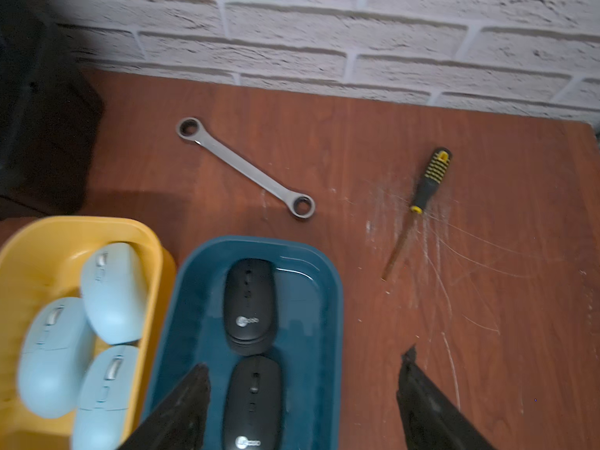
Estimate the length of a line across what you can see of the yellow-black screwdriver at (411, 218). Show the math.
Actual size ≈ 19.6 cm
Opposite edges: (382, 278), (446, 148)
Size in pixels = sqrt((446 - 382)^2 + (278 - 148)^2) = 145 px
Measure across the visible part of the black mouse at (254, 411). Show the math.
Actual size ≈ 5.6 cm
Opposite edges: (224, 409), (282, 413)
Size in pixels = sqrt((282 - 224)^2 + (413 - 409)^2) = 58 px
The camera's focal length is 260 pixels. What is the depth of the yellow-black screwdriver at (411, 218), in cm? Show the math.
Distance from the camera = focal length * actual size / size in pixels = 260 * 19.6 / 145 = 35.1 cm
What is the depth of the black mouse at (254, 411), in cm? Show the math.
Distance from the camera = focal length * actual size / size in pixels = 260 * 5.6 / 58 = 25.1 cm
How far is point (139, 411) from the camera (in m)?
0.229
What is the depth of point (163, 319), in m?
0.264
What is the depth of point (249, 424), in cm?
24.5
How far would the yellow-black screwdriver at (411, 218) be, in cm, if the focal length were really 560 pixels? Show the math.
Distance from the camera = focal length * actual size / size in pixels = 560 * 19.6 / 145 = 75.7 cm
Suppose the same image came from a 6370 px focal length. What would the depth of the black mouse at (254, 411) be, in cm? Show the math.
Distance from the camera = focal length * actual size / size in pixels = 6370 * 5.6 / 58 = 615.0 cm
